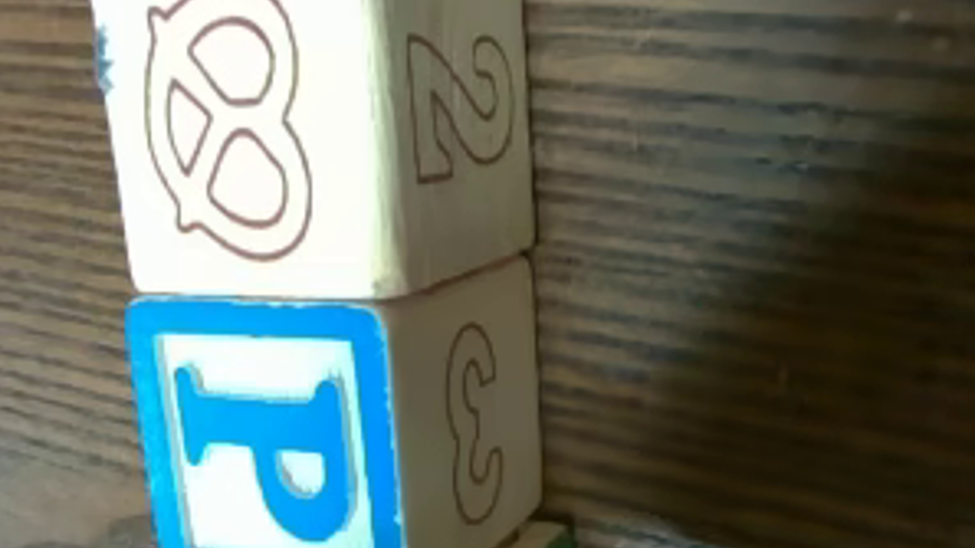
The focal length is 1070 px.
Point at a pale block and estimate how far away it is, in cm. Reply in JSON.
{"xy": [343, 444], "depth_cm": 9.6}
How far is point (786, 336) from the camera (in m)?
0.10
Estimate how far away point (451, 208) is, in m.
0.10
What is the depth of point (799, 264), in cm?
10.2
